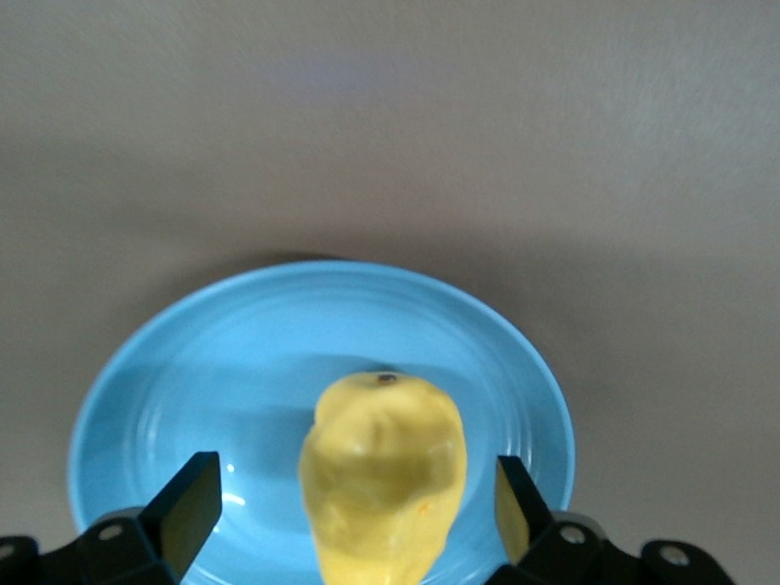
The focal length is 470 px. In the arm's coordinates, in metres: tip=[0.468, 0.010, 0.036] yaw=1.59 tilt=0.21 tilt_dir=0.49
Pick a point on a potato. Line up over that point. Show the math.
Potato: pixel (384, 469)
Going straight down, the gripper lands at: (362, 466)
Offset right in the image ≈ 0.007 m
Offset up in the image ≈ 0.006 m
Image right, in the arm's axes = (cos(yaw), sin(yaw)) = (cos(1.59), sin(1.59)) = (-0.019, 1.000)
Image up, in the arm's axes = (-sin(yaw), cos(yaw)) = (-1.000, -0.019)
Move = offset right × image right + offset up × image up = 0.007 × (-0.019, 1.000) + 0.006 × (-1.000, -0.019) = (-0.006, 0.007) m
Target = tip + move = (0.468, 0.010) + (-0.006, 0.007) = (0.462, 0.017) m
Distance to move = √((-0.006)² + 0.007²) = 0.009 m
Lined up before the move (within 0.02 m)? 0.009 < 0.02, so yes
